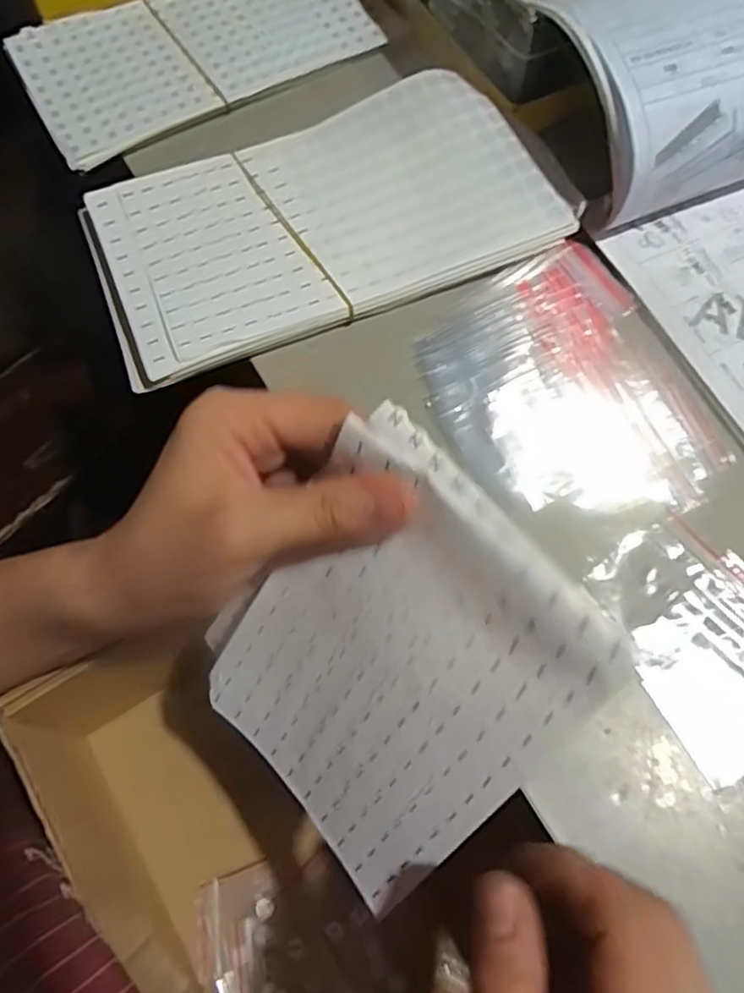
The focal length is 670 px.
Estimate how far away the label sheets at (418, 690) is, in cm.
26.5
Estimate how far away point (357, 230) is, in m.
0.355
